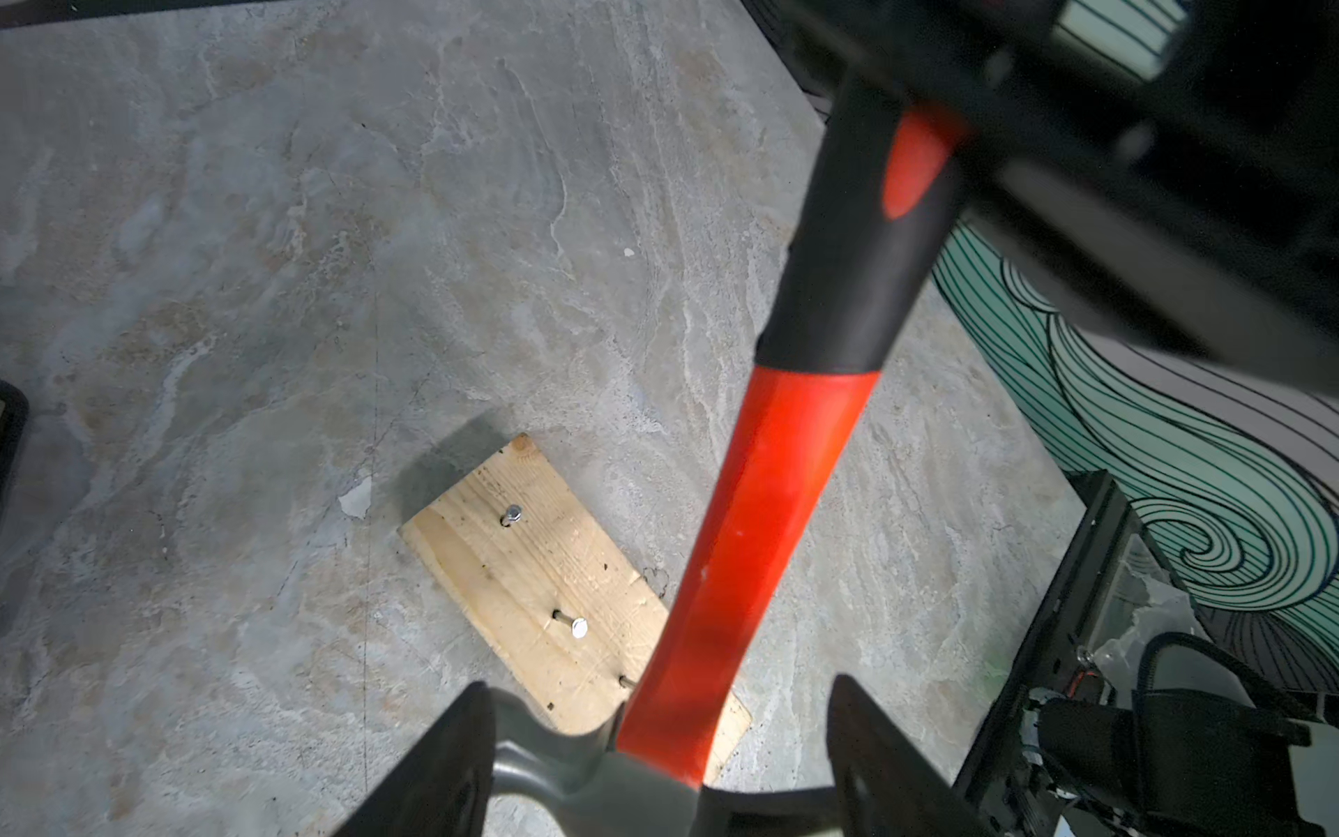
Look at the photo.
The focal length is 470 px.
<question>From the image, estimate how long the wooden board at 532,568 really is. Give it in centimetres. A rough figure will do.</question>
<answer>13</answer>
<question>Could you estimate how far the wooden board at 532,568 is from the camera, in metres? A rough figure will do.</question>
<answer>0.24</answer>
